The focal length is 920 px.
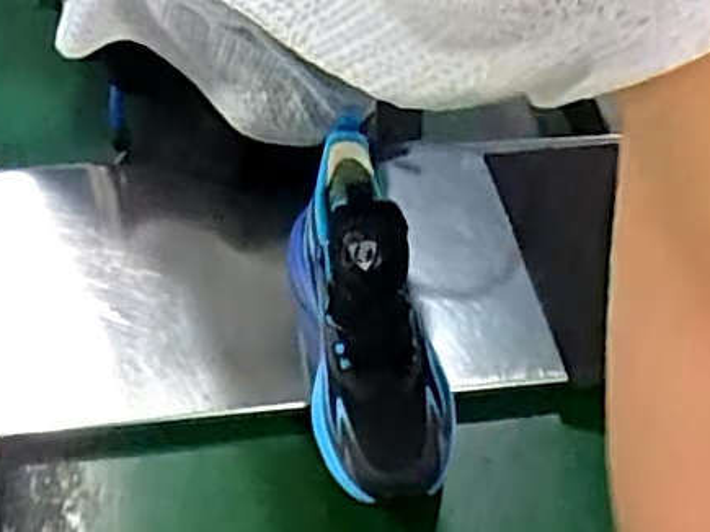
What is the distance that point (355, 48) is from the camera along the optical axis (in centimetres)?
38.5

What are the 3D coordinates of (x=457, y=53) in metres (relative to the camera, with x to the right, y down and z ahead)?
(0.034, -0.070, 0.302)

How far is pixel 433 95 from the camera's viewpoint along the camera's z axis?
33.7 centimetres

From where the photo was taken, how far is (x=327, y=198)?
624 mm

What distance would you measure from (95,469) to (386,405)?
0.683 ft

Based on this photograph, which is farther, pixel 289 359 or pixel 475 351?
pixel 289 359

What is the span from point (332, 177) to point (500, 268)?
0.175 m

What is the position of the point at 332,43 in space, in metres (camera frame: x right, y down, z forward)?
(-0.010, -0.098, 0.402)

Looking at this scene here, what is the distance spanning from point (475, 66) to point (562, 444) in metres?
0.439

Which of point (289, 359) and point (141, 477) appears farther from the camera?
point (289, 359)

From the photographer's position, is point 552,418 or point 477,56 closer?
point 477,56

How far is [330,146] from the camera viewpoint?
63.1 centimetres

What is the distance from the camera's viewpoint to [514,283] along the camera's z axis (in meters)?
0.716

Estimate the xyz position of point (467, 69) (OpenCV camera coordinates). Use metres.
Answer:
(0.037, -0.064, 0.301)

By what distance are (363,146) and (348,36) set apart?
0.246m

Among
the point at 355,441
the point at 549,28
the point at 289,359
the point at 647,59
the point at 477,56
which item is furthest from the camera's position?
the point at 289,359

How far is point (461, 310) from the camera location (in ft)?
2.348

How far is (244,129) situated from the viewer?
26.56 inches

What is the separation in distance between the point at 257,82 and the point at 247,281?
0.234 m

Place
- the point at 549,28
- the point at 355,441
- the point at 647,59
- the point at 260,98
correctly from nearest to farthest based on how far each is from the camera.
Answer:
1. the point at 647,59
2. the point at 549,28
3. the point at 355,441
4. the point at 260,98

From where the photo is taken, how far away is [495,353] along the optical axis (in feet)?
2.270

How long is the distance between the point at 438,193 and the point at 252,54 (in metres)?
0.214

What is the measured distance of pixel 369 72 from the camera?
381 mm
